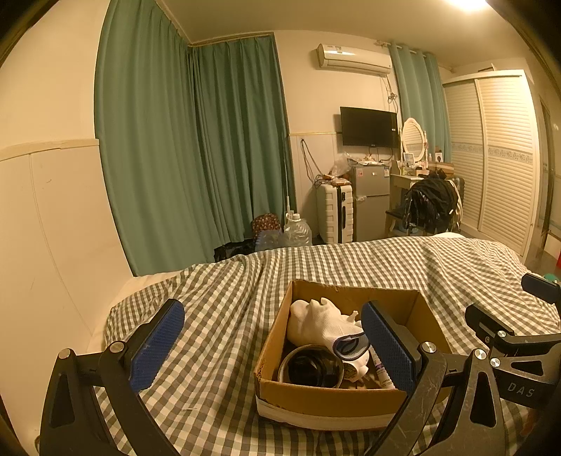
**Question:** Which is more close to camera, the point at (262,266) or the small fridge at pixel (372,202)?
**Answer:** The point at (262,266).

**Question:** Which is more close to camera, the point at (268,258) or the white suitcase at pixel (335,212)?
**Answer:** The point at (268,258).

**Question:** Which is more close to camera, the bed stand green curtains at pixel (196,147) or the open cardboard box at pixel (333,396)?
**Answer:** The open cardboard box.

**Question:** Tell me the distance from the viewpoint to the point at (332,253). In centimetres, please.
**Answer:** Roughly 59.0cm.

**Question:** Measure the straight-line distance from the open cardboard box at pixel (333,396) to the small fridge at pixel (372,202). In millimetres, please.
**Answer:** Roughly 2039mm.

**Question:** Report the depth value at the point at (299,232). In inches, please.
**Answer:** Roughly 68.1in.

